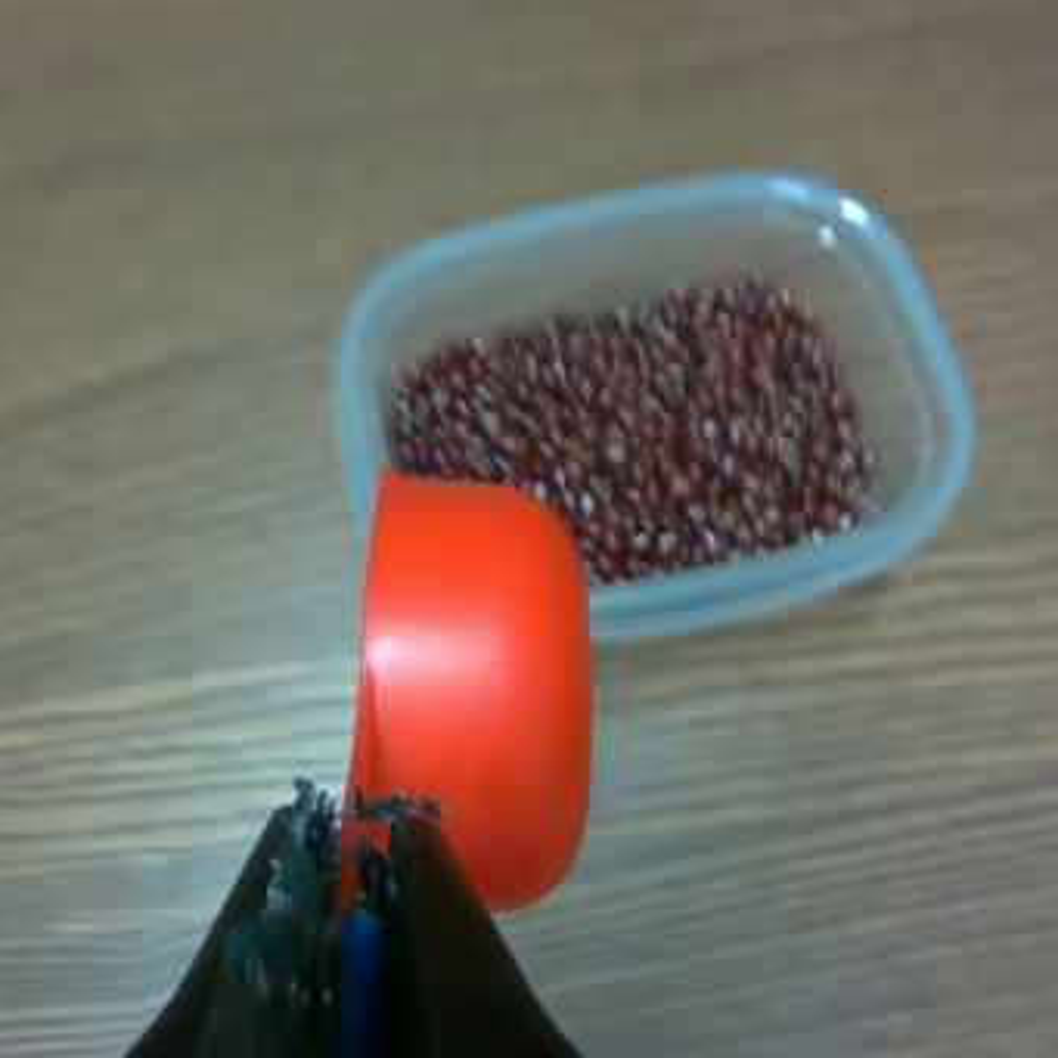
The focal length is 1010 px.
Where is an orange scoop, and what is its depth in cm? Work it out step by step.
Pixel: (476, 597)
Edge pixels: (361, 682), (589, 703)
Size in pixels = sqrt((589 - 361)**2 + (703 - 682)**2) = 229 px
Actual size ~ 2.8 cm
Distance = focal length * actual size / size in pixels = 1010 * 2.8 / 229 = 12.3 cm
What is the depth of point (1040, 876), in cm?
28.1
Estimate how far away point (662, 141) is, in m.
0.376
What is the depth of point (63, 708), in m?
0.324
